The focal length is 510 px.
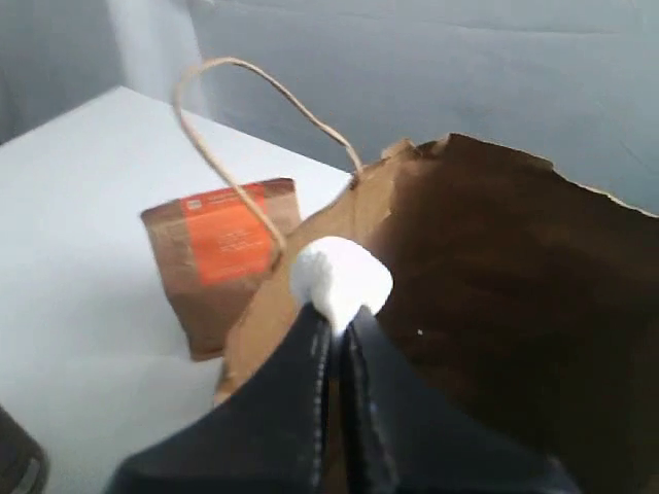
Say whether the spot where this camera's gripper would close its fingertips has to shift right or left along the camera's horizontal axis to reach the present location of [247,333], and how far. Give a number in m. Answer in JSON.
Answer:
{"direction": "left", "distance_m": 0.036}

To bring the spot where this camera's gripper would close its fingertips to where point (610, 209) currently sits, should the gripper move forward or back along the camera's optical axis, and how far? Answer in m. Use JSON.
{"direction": "forward", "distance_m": 0.155}

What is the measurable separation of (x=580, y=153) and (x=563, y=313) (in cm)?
51.2

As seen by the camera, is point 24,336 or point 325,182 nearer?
point 24,336

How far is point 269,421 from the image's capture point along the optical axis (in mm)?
68

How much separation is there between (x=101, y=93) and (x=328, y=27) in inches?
20.93

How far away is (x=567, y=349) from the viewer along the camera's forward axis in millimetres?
354

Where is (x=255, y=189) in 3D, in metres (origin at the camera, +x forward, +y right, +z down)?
(0.421, -0.060, -0.031)

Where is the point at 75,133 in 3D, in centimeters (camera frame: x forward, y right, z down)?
(79.7, -39.3, -14.7)

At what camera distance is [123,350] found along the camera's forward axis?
503 millimetres

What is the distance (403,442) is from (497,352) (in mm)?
385

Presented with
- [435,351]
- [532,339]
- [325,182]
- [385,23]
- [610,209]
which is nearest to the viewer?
[610,209]

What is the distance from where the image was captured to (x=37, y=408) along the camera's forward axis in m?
0.46

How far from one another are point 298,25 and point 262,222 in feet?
1.94

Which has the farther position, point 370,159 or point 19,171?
point 370,159

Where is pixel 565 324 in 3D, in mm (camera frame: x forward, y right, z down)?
(347, 161, 66)

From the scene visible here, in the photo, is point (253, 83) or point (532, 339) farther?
point (253, 83)

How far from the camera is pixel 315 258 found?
0.12m

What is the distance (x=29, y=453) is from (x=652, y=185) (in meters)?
0.81

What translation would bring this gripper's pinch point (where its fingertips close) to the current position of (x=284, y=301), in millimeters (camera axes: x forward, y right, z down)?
(132, -23, 3)

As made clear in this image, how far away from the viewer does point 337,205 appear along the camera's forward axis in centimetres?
26.6

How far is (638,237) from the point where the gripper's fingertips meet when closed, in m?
0.22

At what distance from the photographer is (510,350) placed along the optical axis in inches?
16.02

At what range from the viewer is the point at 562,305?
13.32 inches

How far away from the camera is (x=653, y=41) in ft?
2.08

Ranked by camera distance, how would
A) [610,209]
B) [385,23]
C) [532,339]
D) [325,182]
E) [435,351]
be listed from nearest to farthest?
[610,209] → [532,339] → [435,351] → [325,182] → [385,23]

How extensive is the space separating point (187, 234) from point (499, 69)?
1.838ft
